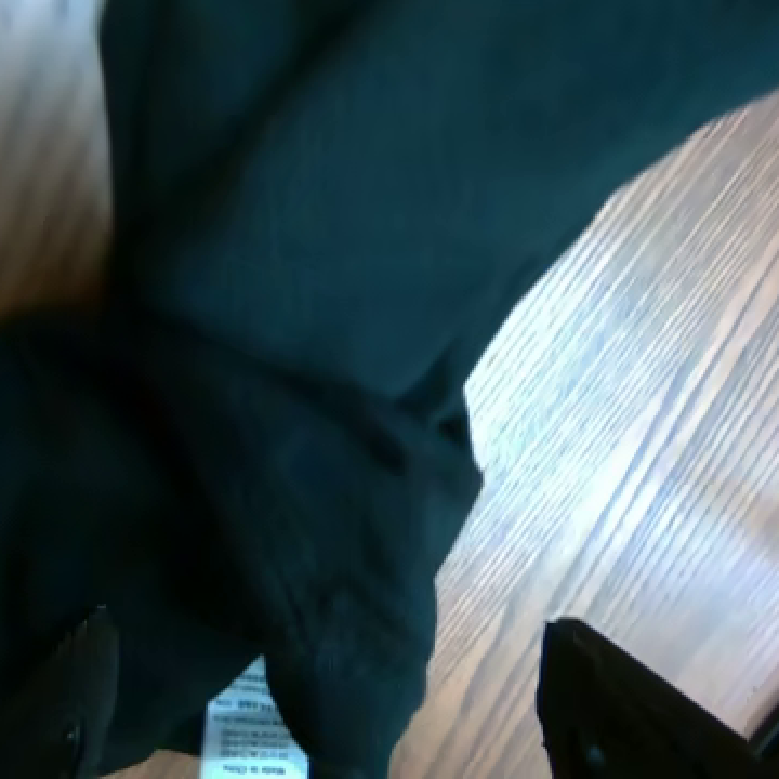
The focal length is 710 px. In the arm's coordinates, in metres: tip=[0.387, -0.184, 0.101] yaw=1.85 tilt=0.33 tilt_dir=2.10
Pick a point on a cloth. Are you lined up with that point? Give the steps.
Cloth: at (362, 98)
Going straight down, the gripper lands at: (257, 490)
Offset right in the picture ≈ 0.030 m
Offset up in the picture ≈ 0.069 m
Picture right, in the arm's axes = (cos(yaw), sin(yaw)) = (cos(1.85), sin(1.85)) = (-0.276, 0.961)
Picture up, in the arm's axes = (-sin(yaw), cos(yaw)) = (-0.961, -0.276)
Move = offset right * picture right + offset up * picture up = 0.030 * (-0.276, 0.961) + 0.069 * (-0.961, -0.276) = (-0.075, 0.010) m
Target = tip + move = (0.387, -0.184) + (-0.075, 0.010) = (0.312, -0.174) m
Length of the move = sqrt((-0.075)^2 + 0.010^2) = 0.076 m
Lined up (within 0.02 m)? 0.076 >= 0.02, so no
